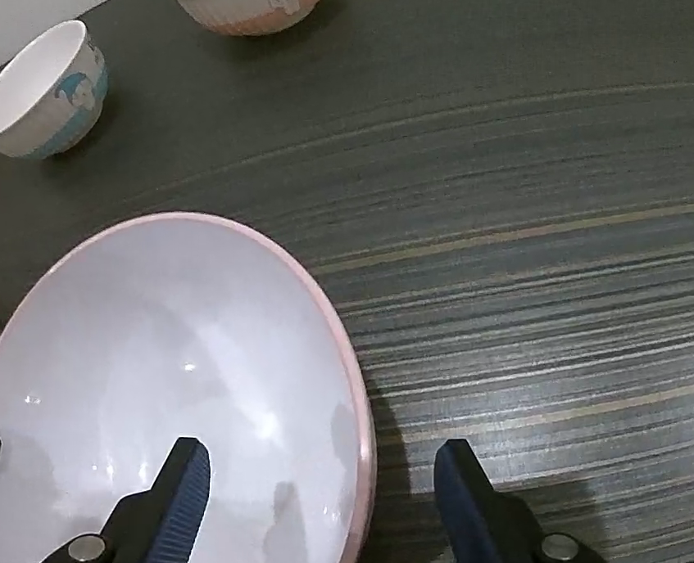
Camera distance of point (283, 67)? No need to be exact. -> Roughly 28 cm.
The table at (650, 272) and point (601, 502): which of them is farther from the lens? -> The table at (650, 272).
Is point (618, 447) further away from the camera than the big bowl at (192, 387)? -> Nope.
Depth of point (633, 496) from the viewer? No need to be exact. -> Roughly 14 cm.
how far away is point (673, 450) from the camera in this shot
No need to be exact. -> Roughly 14 cm.
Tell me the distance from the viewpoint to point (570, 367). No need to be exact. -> Roughly 17 cm.
